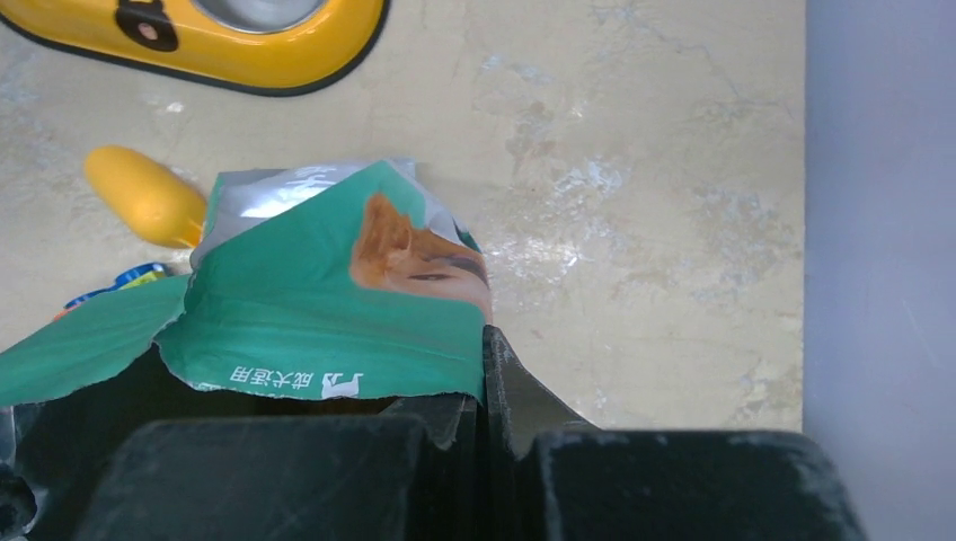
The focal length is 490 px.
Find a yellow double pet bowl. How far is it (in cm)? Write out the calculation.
Pixel: (270, 47)
Edges: (53, 47), (371, 47)
Apparent size = 371 − 53 = 318 px
Physical size ≈ 28.3 cm
Distance from the camera = focal length × physical size ÷ apparent size = 490 × 28.3 ÷ 318 = 43.6 cm
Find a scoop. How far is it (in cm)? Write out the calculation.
Pixel: (153, 202)
Edges: (125, 222), (167, 168)
Apparent size = √((167 − 125)² + (222 − 168)²) = 68 px
Physical size ≈ 5.9 cm
Distance from the camera = focal length × physical size ÷ apparent size = 490 × 5.9 ÷ 68 = 42.5 cm
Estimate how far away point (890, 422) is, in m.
0.440
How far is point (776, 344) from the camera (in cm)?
50.6
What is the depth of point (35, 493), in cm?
10.8
